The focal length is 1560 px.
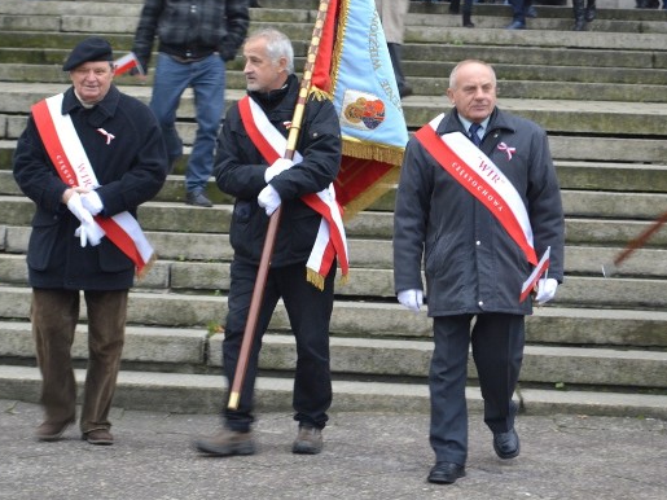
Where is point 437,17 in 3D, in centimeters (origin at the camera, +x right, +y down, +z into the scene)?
(97, -217, 1452)

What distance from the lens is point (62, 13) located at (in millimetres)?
13913

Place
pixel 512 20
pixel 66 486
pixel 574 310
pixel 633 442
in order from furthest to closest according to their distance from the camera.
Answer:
pixel 512 20
pixel 574 310
pixel 633 442
pixel 66 486

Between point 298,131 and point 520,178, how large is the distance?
3.38 feet

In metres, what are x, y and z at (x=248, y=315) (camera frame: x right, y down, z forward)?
(-0.39, 0.30, 7.11)

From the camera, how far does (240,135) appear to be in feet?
23.7

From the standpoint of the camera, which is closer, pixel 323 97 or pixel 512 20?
pixel 323 97

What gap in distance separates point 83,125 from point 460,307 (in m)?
1.94

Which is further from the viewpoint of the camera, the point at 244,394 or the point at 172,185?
the point at 172,185

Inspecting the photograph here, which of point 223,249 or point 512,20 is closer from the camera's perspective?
point 223,249

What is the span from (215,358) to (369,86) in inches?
69.3

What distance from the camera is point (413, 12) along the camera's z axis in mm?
14712

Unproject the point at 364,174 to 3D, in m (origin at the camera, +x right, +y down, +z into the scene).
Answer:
(0.15, -0.37, 7.69)

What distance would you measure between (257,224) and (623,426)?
2.25 m

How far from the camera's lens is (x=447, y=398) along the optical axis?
6.83 m

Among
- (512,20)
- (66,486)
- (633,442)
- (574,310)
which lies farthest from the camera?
(512,20)

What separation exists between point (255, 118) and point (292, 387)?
5.54 feet

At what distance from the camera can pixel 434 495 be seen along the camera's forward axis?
6.54m

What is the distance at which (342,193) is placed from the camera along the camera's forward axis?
25.4 feet

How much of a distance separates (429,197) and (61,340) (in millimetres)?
1837

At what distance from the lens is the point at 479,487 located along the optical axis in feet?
21.9

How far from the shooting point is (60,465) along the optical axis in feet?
22.3

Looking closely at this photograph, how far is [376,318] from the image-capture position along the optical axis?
8.72 m
